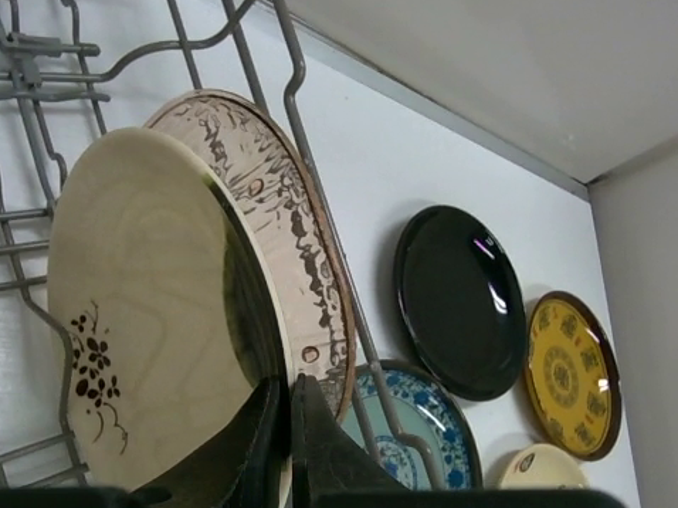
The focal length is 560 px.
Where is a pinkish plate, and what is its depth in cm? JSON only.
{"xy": [285, 244], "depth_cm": 16.7}
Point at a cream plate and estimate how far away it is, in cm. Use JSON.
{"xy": [136, 300], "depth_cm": 20.8}
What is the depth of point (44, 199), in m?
0.261
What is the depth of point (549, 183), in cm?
57.0
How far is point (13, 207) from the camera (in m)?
0.252
